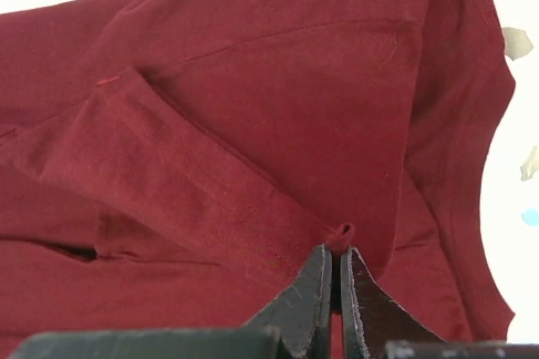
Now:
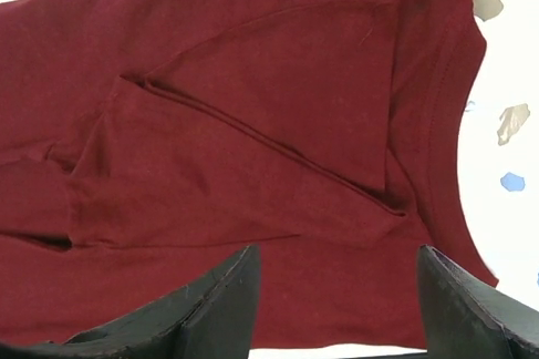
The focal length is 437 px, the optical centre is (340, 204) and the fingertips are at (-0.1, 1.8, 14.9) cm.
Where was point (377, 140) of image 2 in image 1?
[394, 165]
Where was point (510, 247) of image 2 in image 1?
[528, 282]
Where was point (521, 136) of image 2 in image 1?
out of view
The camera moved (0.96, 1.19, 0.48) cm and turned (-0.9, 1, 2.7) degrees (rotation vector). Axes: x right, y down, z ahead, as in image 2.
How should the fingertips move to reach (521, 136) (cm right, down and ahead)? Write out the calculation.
In image 1: out of view, so can't triangulate
Depth by eye ≈ 25.0 cm
Right of the camera = (x − centre x) × depth ÷ focal length = (521 − 340) × 25.0 ÷ 437 = 10.4 cm
Down from the camera = (y − centre y) × depth ÷ focal length = (136 − 204) × 25.0 ÷ 437 = -3.9 cm
From the fingertips = (right, down, depth) − fingertips = (10.4, -3.9, 25.0) − (-0.1, 1.8, 14.9) = (10.5, -5.7, 10.1) cm
If I closed now, would that point be between the fingertips? no
